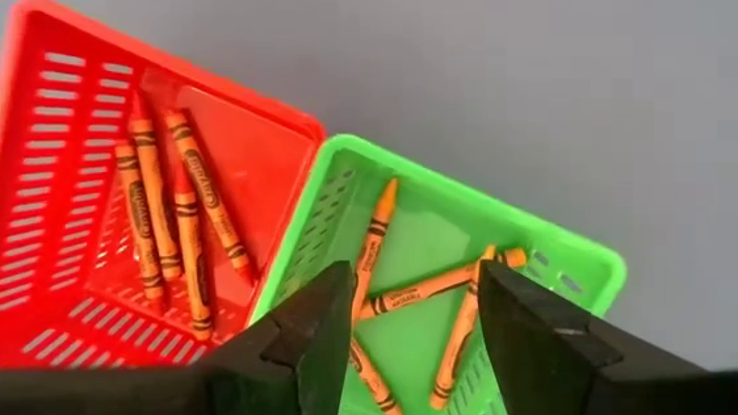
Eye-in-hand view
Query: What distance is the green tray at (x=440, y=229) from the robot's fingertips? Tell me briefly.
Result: approx 9.3 cm
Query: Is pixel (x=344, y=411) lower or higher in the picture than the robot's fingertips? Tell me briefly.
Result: Pixel (x=344, y=411) is lower in the picture.
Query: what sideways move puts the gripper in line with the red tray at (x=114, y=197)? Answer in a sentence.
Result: I'd say 14.3 cm to the left.
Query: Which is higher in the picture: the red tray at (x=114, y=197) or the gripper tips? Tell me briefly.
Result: The red tray at (x=114, y=197) is higher in the picture.
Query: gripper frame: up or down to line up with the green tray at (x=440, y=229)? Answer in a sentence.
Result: Move down.
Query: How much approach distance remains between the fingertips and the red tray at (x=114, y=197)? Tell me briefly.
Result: 10.4 cm along the approach axis.
